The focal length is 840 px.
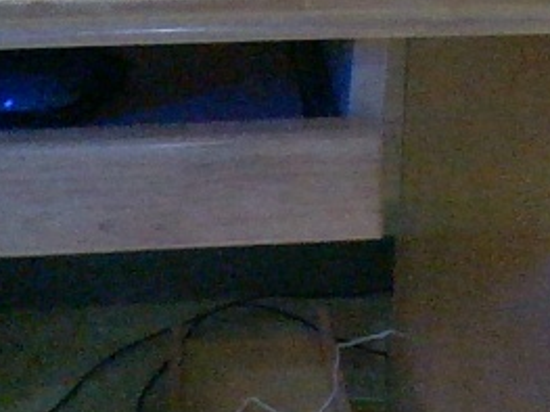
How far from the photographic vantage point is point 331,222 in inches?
14.13

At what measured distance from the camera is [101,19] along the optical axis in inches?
12.07

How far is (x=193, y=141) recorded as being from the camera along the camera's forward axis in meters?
0.344

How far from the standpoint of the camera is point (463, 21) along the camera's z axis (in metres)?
0.311

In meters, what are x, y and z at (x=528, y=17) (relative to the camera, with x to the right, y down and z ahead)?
(0.093, -0.068, 0.310)

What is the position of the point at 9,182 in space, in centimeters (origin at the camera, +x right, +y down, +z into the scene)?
(-10.5, -0.8, 33.9)

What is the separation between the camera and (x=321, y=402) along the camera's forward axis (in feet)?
3.360

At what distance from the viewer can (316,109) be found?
37.1 cm

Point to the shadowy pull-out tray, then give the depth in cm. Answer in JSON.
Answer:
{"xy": [1, 195], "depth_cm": 34.0}

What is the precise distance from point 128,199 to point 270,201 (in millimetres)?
58

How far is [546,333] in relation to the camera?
0.435 meters

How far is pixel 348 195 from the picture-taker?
35.5 cm

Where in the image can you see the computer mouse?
[38,88]

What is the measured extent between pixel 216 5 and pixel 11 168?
0.106 meters
